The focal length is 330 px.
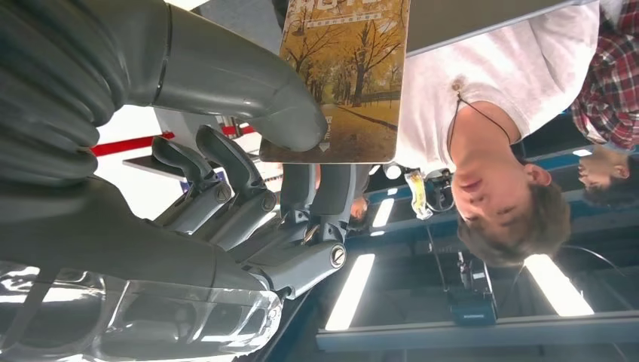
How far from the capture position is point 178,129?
1.284m
